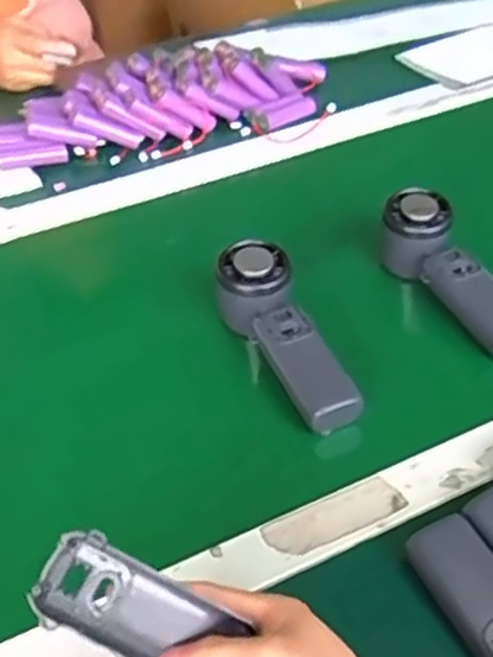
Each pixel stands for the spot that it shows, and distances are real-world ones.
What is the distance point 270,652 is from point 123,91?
640mm

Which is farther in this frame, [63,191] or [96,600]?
[63,191]

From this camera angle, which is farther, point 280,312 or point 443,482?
point 280,312

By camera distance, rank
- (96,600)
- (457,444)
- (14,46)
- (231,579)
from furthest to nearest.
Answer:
1. (14,46)
2. (457,444)
3. (231,579)
4. (96,600)

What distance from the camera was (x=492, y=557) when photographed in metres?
0.43

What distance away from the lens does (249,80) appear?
856 mm

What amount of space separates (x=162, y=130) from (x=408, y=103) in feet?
0.86

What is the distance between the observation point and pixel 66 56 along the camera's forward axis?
3.039 feet

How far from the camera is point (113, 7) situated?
1.54 metres

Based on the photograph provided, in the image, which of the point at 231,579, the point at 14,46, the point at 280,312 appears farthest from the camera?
the point at 14,46

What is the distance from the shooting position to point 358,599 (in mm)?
462

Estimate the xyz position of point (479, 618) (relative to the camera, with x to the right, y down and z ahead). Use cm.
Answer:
(12.3, 15.4, 40.4)

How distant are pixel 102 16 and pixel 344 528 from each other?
1.33m

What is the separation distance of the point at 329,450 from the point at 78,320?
45.3cm

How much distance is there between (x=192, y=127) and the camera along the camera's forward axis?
0.85m

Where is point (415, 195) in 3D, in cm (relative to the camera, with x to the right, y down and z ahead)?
(13.4, -10.3, 63.3)

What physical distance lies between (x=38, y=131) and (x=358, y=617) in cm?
57.3

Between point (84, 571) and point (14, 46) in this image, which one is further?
point (14, 46)

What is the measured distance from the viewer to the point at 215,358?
88.5 centimetres

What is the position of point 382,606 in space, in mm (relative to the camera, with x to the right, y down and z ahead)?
(80, 164, 455)

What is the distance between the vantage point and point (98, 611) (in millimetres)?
387

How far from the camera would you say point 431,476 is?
49.9cm

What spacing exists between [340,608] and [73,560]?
0.552 feet
